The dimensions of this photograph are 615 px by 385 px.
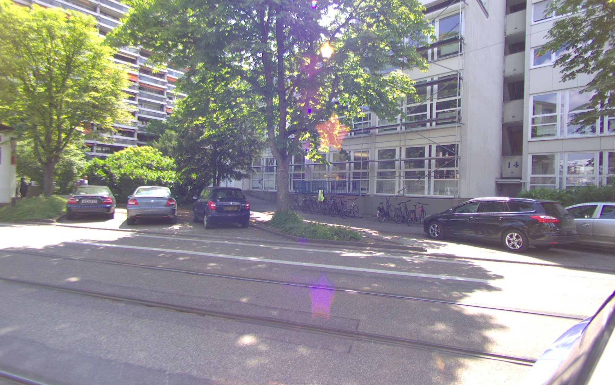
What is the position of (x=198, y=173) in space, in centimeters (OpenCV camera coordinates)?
(-619, -104, 1802)

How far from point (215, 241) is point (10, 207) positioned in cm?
1071

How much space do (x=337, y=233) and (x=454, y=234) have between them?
4.24 metres

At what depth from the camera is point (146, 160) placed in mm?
23147

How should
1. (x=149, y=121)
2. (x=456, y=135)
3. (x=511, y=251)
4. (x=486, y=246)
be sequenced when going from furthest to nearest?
(x=149, y=121)
(x=456, y=135)
(x=486, y=246)
(x=511, y=251)

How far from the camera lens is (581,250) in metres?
9.45

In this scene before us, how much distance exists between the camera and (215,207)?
11.1 metres

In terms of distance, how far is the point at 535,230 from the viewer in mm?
8631

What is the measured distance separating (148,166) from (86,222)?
12.4m

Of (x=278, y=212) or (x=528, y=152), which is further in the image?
(x=528, y=152)

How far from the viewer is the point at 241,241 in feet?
29.7

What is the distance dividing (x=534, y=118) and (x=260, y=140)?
17.7 m

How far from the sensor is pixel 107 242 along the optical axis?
26.5 ft

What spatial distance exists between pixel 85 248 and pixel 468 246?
9.95 meters

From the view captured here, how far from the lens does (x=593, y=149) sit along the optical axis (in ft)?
61.5

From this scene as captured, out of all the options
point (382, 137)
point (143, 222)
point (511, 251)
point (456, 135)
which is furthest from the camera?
point (382, 137)

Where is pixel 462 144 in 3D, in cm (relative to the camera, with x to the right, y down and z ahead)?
(810, -243, 1677)

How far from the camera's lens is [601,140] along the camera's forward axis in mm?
18454

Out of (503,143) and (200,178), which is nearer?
(200,178)

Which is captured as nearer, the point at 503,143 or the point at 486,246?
the point at 486,246

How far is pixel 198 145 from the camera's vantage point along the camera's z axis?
16168 millimetres

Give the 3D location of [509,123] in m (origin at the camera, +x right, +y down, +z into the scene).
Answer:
(14.59, -4.82, 23.17)

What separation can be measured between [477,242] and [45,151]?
19.9 m
